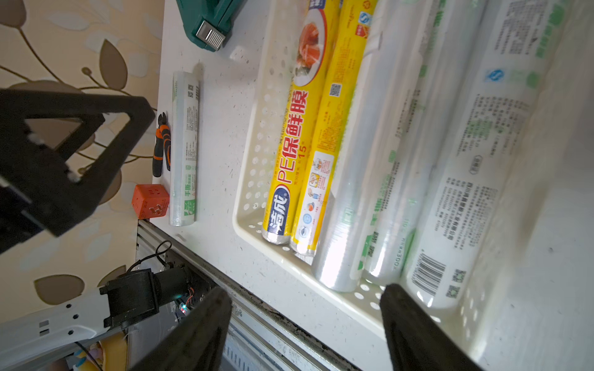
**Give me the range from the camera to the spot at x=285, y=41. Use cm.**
It's about 25.5 centimeters away.

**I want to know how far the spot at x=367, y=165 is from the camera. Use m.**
0.176 meters from the camera.

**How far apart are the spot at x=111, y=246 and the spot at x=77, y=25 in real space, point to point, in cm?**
Approximately 54.5 centimeters.

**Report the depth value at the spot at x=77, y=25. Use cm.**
Estimated at 51.1 centimeters.

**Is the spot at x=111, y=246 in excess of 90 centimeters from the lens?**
no

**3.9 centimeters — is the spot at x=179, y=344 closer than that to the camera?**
no

